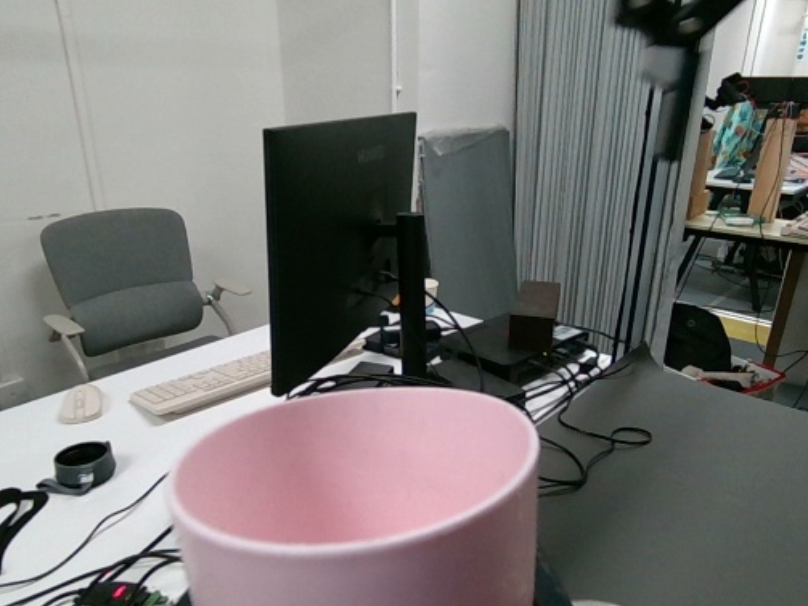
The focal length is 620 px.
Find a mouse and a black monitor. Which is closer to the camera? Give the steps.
Mouse: pixel (85, 401), depth ≈ 104.9 cm
Black monitor: pixel (339, 176), depth ≈ 81.2 cm
Depths: 81.2 < 104.9
Closer to the camera: black monitor
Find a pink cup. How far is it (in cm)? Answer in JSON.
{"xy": [357, 526], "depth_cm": 15.3}
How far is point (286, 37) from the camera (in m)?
2.412
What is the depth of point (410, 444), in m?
0.150
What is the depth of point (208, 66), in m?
2.248
